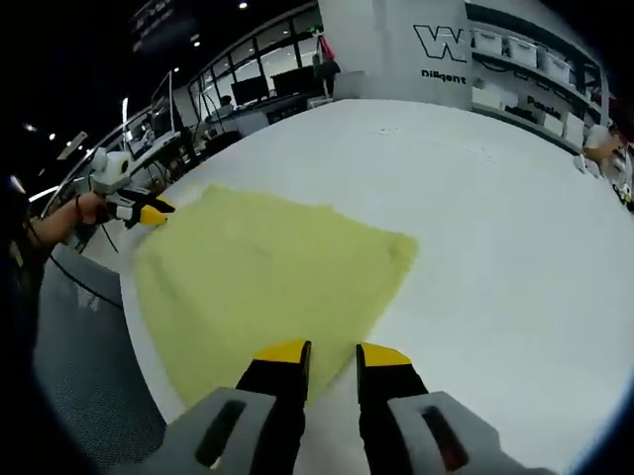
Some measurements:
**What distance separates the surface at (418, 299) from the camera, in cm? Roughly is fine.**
14 cm.

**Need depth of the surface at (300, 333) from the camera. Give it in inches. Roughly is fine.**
5 in.

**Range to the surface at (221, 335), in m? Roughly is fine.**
0.14 m.

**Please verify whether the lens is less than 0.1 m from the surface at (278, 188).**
No.

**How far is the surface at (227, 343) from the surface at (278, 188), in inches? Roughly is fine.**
9 in.

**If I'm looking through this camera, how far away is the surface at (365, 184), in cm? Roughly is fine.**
26 cm.

